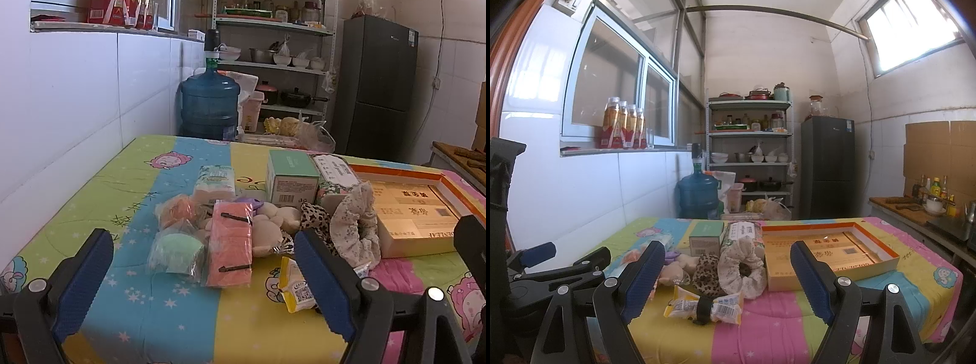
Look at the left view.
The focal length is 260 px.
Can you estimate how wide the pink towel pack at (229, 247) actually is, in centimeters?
4.5 cm.
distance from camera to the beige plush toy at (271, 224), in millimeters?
280 mm.
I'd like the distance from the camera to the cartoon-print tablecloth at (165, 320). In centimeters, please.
20.3 cm.
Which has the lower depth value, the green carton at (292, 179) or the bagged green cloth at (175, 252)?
The bagged green cloth.
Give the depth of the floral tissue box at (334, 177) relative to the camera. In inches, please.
13.5 in.
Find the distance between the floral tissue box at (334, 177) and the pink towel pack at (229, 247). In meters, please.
0.196 m.
